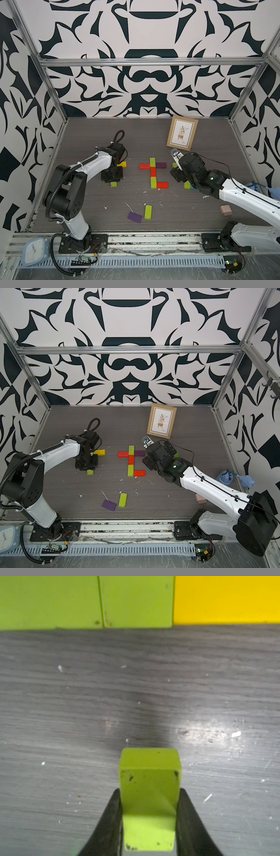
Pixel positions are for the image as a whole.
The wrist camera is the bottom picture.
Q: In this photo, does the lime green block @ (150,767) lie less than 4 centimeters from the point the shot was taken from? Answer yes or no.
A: no
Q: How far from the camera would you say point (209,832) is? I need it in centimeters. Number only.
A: 14.2
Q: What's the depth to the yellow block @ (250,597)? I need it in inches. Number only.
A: 2.4
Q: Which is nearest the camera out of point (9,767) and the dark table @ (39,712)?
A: dark table @ (39,712)
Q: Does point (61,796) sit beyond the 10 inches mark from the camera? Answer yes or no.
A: no
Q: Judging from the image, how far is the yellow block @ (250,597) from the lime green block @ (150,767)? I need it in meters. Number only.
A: 0.079
